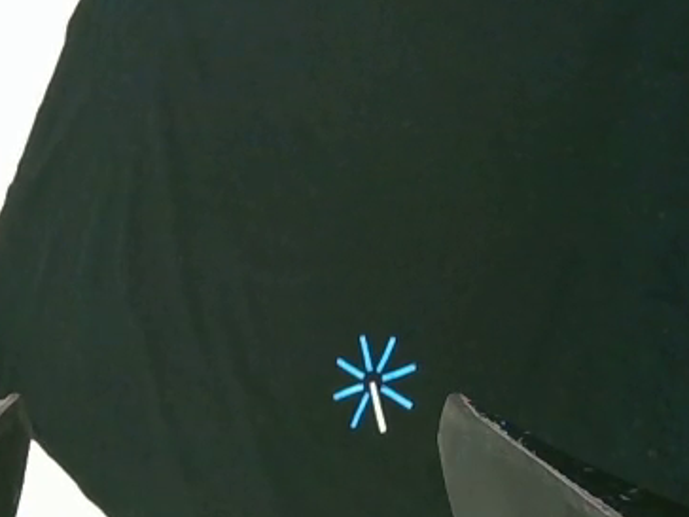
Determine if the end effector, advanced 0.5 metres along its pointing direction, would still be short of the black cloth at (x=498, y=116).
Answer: No.
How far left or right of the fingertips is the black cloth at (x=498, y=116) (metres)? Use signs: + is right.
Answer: 0.138
